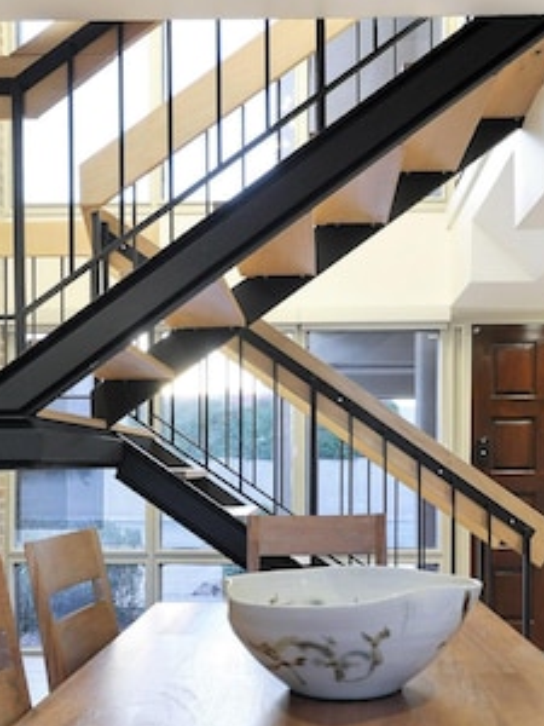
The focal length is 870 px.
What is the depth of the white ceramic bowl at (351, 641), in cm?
121.4
